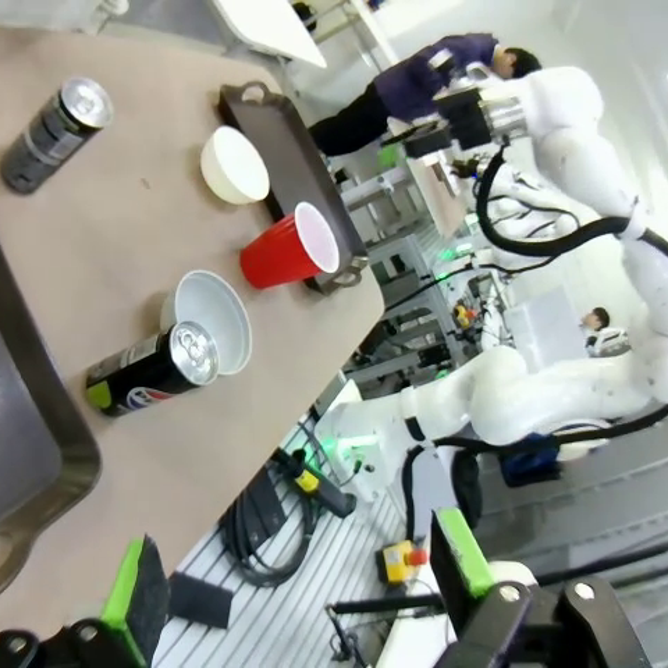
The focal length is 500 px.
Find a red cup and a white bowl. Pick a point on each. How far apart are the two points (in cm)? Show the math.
Red cup: pixel (297, 249), depth ≈ 59.8 cm
White bowl: pixel (235, 174), depth ≈ 64.6 cm
Gap across the image ≈ 13.6 cm
Depth gap = 64.6 - 59.8 = 4.8 cm
Distance = √(gap across the image² + depth gap²) = √(13.6² + 4.8²) = 14.4 cm
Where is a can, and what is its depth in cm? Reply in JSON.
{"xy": [74, 114], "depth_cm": 33.9}
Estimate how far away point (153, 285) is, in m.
0.535
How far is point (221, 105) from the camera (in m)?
0.744
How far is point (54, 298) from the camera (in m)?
0.424
